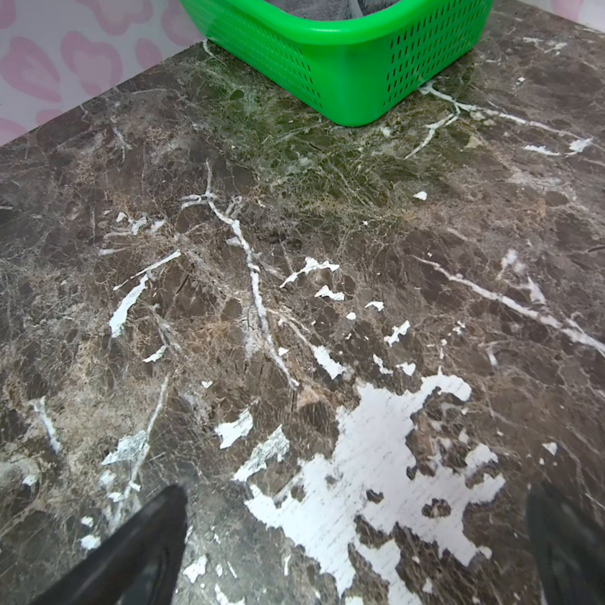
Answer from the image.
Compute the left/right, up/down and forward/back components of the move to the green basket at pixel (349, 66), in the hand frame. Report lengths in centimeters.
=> Approximately 0.1 cm left, 12.0 cm up and 24.9 cm forward.
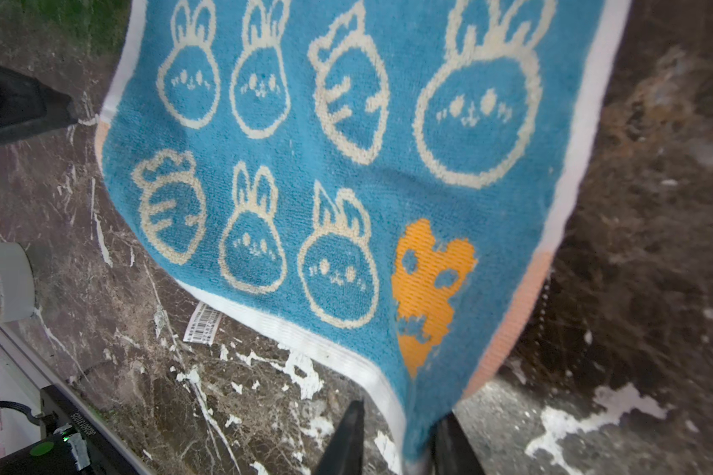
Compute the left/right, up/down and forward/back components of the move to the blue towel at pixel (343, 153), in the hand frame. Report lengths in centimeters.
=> Approximately 2.2 cm left, 6.7 cm up and 7.5 cm forward.
